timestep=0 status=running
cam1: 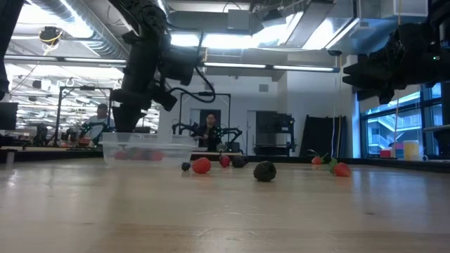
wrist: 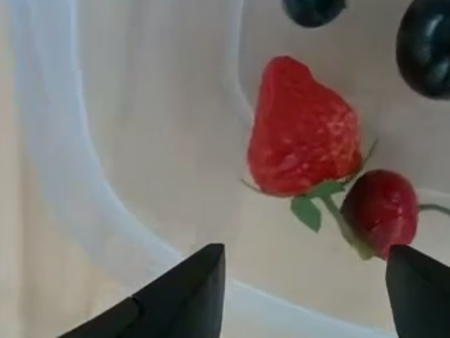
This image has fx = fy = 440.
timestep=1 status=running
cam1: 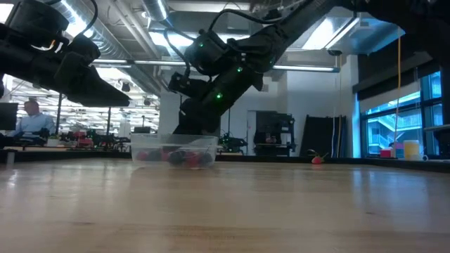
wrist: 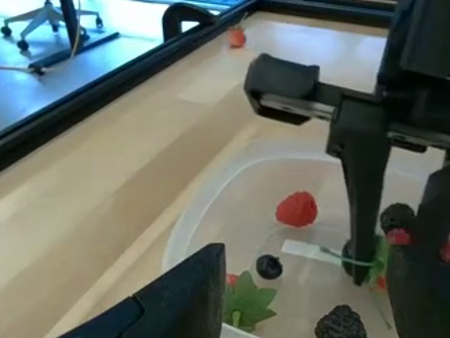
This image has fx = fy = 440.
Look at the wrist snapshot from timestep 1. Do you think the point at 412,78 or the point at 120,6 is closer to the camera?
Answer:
The point at 412,78
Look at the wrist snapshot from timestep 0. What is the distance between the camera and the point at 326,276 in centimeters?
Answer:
15.6 cm
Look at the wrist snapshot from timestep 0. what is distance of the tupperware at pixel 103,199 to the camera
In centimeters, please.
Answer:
16.5 cm
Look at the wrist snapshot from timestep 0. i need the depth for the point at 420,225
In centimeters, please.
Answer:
13.9 cm
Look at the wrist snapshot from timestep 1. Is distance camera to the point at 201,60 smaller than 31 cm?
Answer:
No
